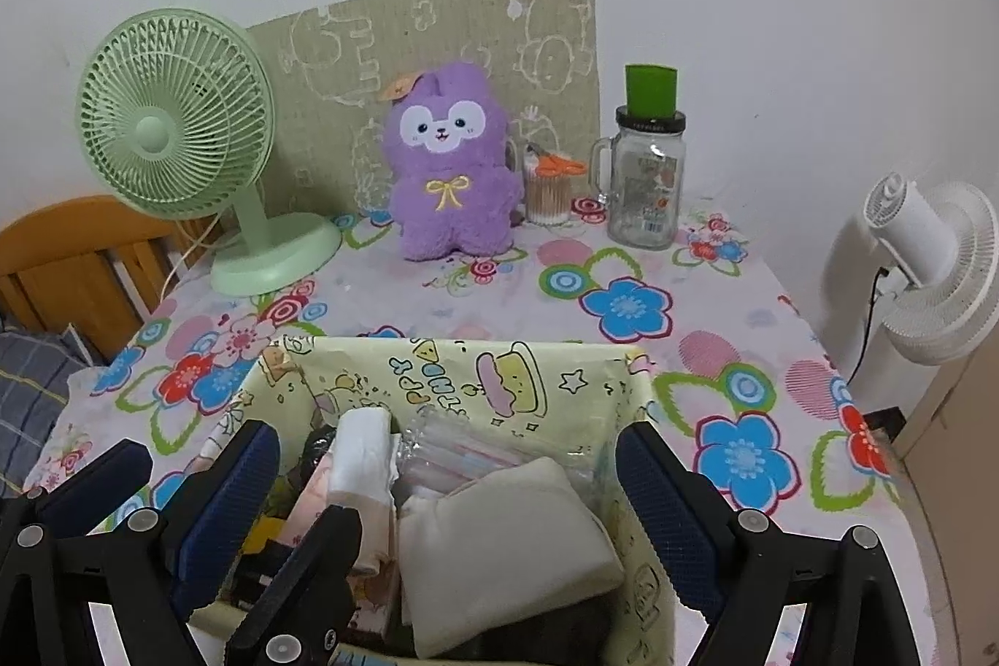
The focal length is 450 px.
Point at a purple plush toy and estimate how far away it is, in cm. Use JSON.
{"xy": [456, 192], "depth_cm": 43.4}
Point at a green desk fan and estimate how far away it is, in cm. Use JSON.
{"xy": [176, 120], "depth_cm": 31.0}
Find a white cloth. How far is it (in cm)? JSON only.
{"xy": [508, 548], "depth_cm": 15.2}
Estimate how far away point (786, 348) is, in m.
0.29
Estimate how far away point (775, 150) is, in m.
0.47
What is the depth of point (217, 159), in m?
0.34
